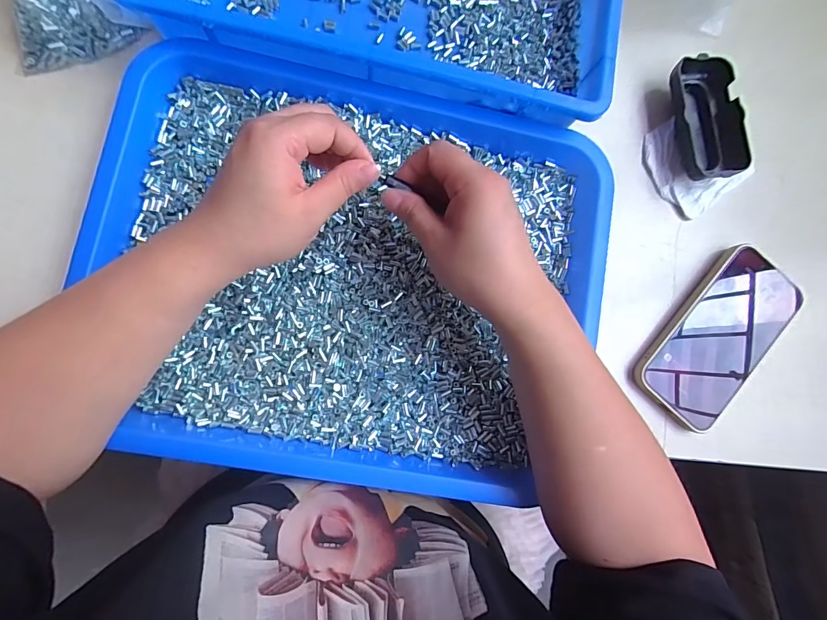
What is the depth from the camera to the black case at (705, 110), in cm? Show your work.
Edge pixels: (700, 54), (719, 177)
Actual span across the view ~ 11.2 cm
Span in the image = sqrt((719 - 700)**2 + (177 - 54)**2) = 124 px
Focal length ~ 410 px
Depth = focal length * actual span / span in the image = 410 * 11.2 / 124 = 37.0 cm
